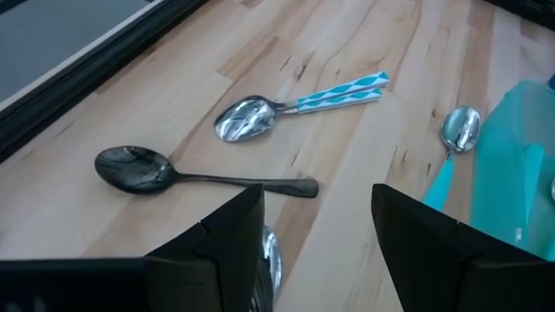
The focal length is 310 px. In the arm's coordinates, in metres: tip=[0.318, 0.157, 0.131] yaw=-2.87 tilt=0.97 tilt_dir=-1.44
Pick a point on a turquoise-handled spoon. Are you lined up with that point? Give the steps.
Turquoise-handled spoon: pixel (297, 108)
Where the gripper would land if lowered straight down: (271, 273)
Offset right in the picture ≈ 0.021 m
Offset up in the picture ≈ 0.155 m
Picture right, in the arm's axes = (cos(yaw), sin(yaw)) = (cos(-2.87), sin(-2.87)) = (-0.963, -0.268)
Picture up, in the arm's axes = (-sin(yaw), cos(yaw)) = (0.268, -0.963)
Move = offset right · picture right + offset up · picture up = 0.021 · (-0.963, -0.268) + 0.155 · (0.268, -0.963) = (0.021, -0.155) m
Goal = tip + move = (0.318, 0.157) + (0.021, -0.155) = (0.339, 0.002) m
Distance to move = √(0.021² + (-0.155)²) = 0.156 m
Lined up (within 0.02 m)? 0.156 ≥ 0.02, so no
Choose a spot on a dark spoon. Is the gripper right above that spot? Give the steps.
Dark spoon: pixel (138, 171)
Where the gripper would land if lowered straight down: (271, 273)
Offset right in the picture ≈ -0.100 m
Offset up in the picture ≈ 0.064 m
Picture right, in the arm's axes = (cos(yaw), sin(yaw)) = (cos(-2.87), sin(-2.87)) = (-0.963, -0.268)
Picture up, in the arm's axes = (-sin(yaw), cos(yaw)) = (0.268, -0.963)
Move = offset right · picture right + offset up · picture up = -0.100 · (-0.963, -0.268) + 0.064 · (0.268, -0.963) = (0.113, -0.035) m
Goal = tip + move = (0.318, 0.157) + (0.113, -0.035) = (0.431, 0.122) m
Distance to move = √(0.113² + (-0.035)²) = 0.118 m
Lined up (within 0.02 m)? 0.118 ≥ 0.02, so no
